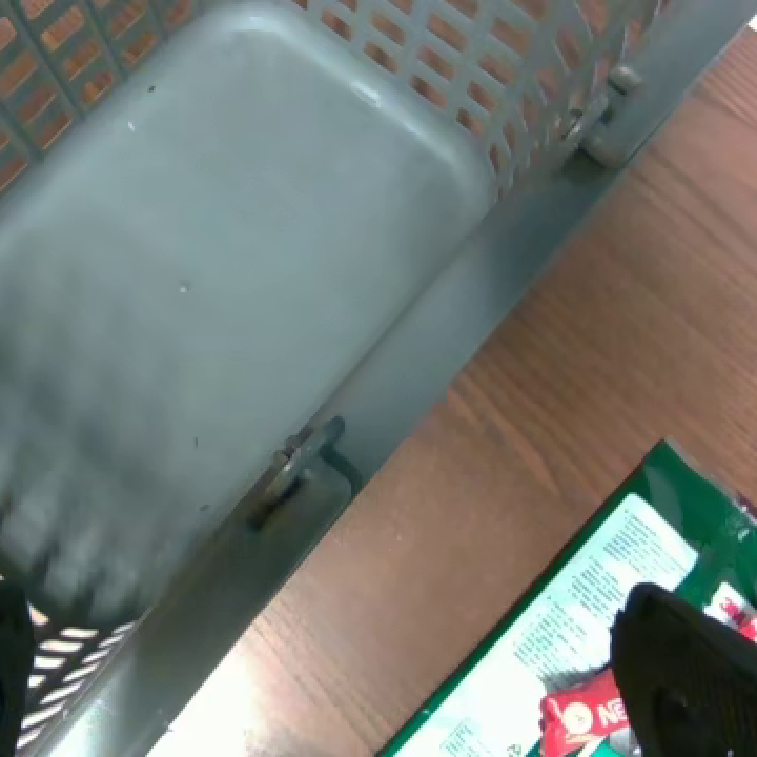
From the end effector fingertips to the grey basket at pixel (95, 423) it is 33 cm.
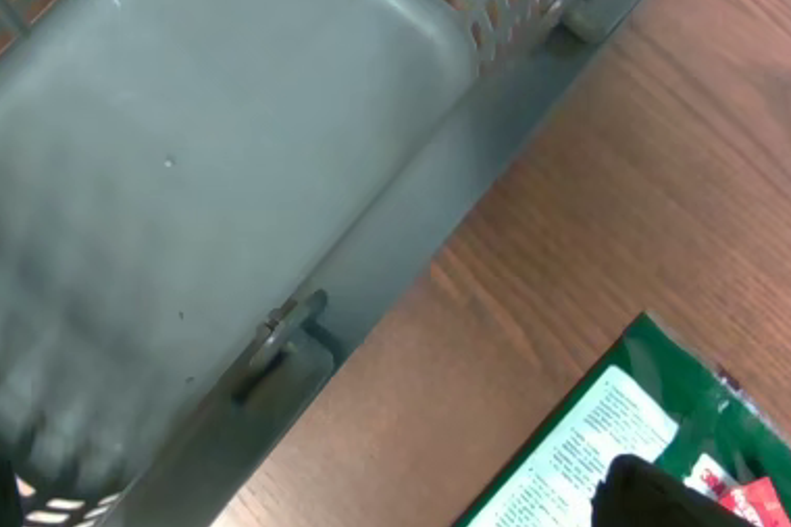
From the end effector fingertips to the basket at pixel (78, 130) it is 37 cm.
